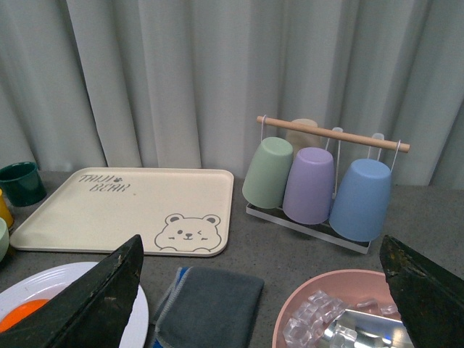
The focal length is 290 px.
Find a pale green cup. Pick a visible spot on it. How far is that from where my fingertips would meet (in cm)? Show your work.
Where the fingertips would meet: pixel (255, 242), depth ≈ 10.0 cm
Pale green cup: pixel (264, 184), depth ≈ 48.2 cm
Ahead = object depth - fingertip depth = 48.2 - 10.0 = 38.2 cm
Right of the fingertips ≈ 4.6 cm
Down from the fingertips ≈ -1.1 cm
Total distance = √(ahead² + right² + down²) = √(38.2² + 4.6² + (-1.1)²) = 38.5 cm
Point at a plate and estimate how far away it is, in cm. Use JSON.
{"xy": [46, 284], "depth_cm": 40.0}
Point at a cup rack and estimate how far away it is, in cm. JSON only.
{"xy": [321, 231], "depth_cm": 49.9}
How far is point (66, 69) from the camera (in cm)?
57.8
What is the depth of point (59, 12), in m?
0.531
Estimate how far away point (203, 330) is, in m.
0.349
